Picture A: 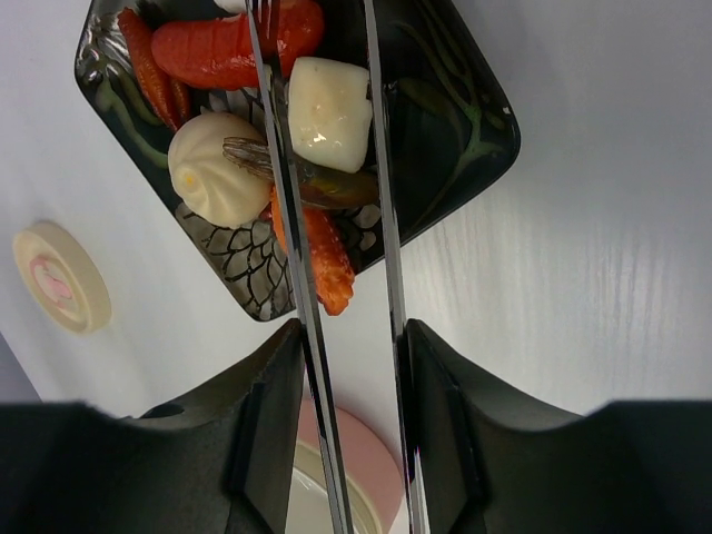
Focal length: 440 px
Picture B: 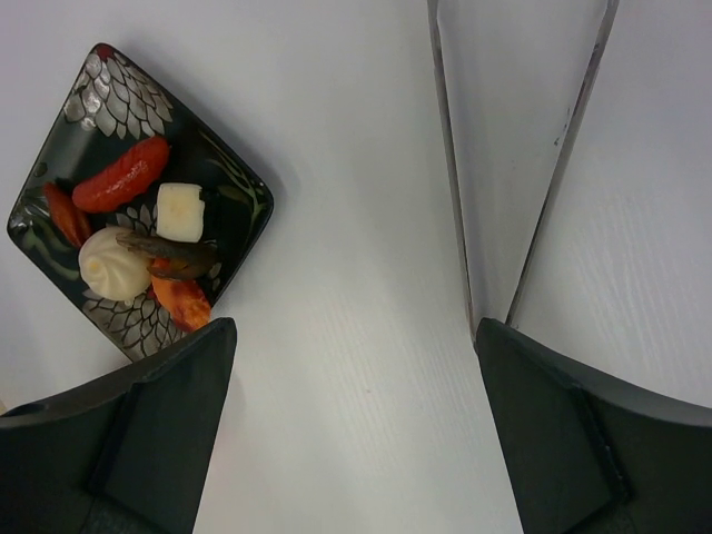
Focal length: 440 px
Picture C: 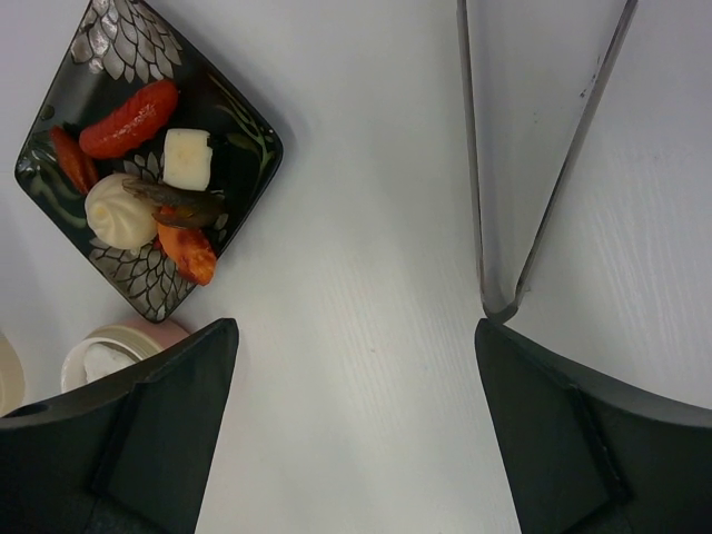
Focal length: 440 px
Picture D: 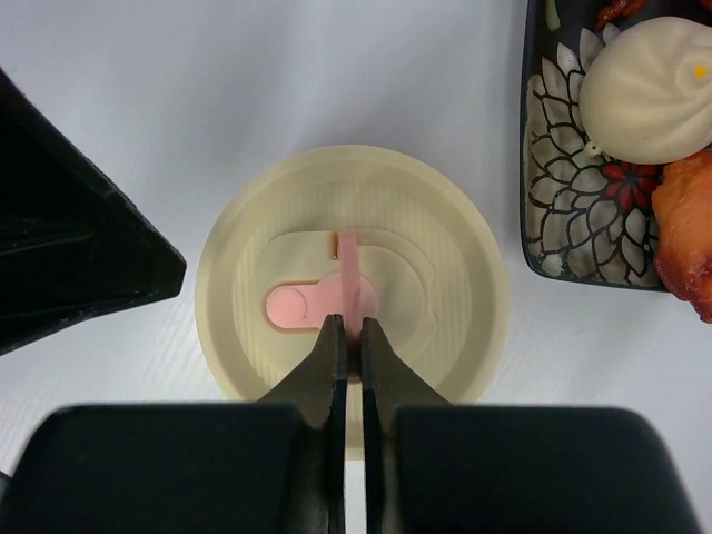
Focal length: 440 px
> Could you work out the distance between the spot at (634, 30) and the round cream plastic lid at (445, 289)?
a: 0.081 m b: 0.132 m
b
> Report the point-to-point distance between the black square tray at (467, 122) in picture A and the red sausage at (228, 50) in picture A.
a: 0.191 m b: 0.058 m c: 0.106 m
c
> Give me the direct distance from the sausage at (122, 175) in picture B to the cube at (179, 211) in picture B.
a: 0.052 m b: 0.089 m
a
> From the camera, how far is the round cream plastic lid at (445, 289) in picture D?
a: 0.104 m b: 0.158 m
b
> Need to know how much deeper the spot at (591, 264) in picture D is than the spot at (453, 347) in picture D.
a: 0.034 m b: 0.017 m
a
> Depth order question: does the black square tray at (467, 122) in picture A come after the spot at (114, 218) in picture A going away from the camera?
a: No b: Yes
a
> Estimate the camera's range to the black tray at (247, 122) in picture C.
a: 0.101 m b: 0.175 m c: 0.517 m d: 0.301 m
d
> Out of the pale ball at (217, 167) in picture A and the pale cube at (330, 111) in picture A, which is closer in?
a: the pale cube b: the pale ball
a
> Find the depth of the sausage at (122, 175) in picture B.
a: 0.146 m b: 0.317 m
b
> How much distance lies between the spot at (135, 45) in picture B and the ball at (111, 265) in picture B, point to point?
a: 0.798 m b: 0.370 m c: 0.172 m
c
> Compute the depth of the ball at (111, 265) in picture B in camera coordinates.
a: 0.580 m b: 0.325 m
b
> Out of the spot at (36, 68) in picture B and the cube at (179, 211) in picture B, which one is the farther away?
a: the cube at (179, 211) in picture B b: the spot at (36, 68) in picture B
b
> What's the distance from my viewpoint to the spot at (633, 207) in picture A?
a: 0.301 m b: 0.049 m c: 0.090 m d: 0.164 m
d
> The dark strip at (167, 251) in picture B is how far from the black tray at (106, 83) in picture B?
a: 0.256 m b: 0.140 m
b
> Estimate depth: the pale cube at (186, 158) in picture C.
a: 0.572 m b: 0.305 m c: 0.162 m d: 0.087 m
b
